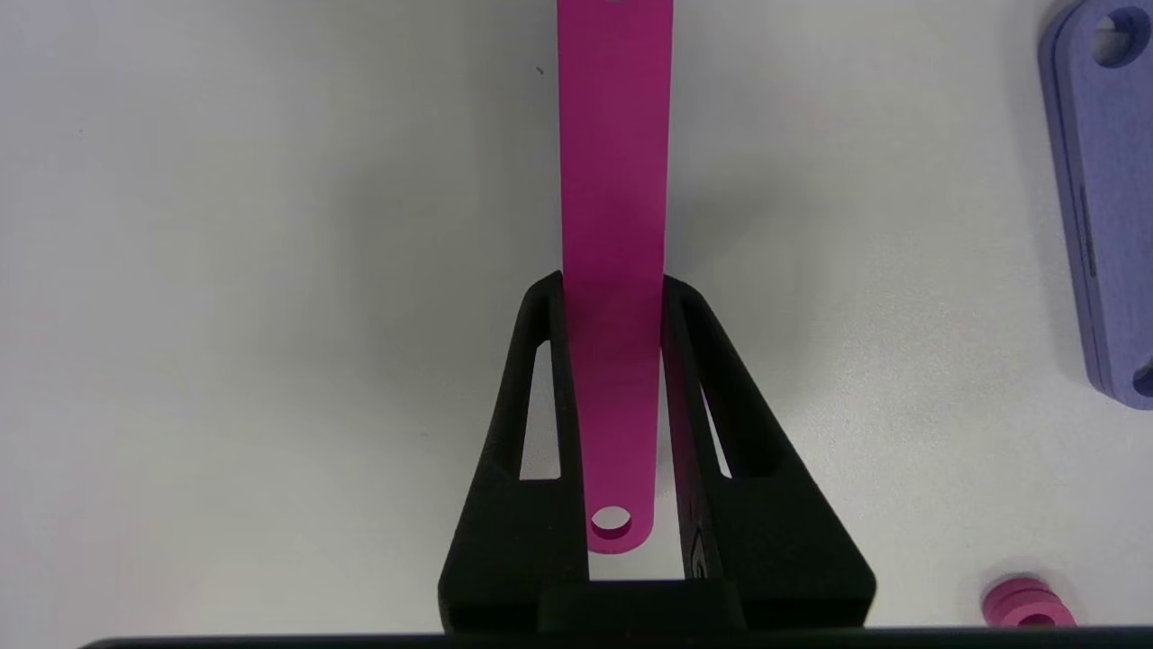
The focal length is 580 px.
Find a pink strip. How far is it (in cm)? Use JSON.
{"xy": [614, 32], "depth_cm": 9.4}
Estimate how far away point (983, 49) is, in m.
0.11
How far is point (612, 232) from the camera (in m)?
0.11
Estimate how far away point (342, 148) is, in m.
0.13
